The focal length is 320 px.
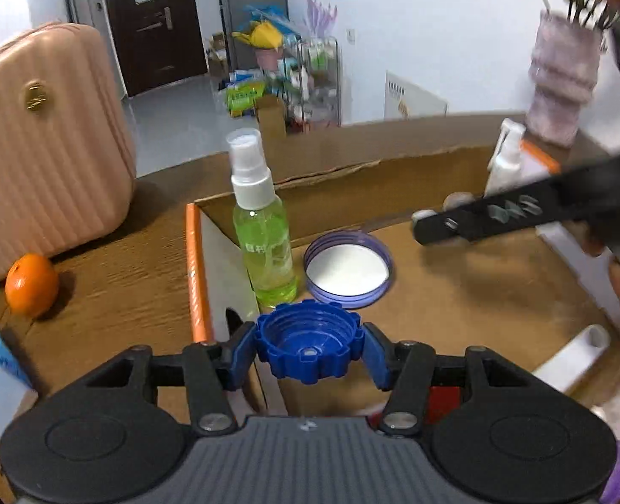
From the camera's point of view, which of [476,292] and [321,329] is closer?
[321,329]

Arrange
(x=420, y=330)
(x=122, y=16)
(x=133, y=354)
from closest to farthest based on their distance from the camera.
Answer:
(x=133, y=354) < (x=420, y=330) < (x=122, y=16)

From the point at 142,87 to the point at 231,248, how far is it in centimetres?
451.9

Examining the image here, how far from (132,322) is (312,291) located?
5.85 inches

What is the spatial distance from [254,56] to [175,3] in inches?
80.76

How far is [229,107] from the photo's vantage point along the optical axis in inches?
90.10

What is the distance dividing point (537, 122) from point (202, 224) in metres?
0.573

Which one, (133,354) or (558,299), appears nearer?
(133,354)

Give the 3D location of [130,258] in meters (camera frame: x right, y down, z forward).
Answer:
(-0.176, 0.007, 0.276)

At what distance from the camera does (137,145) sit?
2.269m

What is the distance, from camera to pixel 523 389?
61mm

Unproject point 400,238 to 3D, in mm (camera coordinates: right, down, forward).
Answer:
(80, -12, 271)

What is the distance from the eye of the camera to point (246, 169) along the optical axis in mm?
156

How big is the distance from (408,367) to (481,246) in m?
0.219

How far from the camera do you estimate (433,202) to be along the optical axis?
28.9cm

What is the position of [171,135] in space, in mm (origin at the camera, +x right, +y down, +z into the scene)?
(-1141, -962, 2319)

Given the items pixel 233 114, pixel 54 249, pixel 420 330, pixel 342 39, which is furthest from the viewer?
pixel 233 114

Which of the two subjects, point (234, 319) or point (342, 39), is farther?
point (342, 39)

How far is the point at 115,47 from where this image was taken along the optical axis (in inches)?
115.07

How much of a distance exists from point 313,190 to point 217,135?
2247 millimetres

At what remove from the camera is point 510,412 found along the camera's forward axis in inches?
2.14

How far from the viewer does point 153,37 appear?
305.6 cm

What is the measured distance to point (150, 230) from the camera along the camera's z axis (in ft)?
0.996
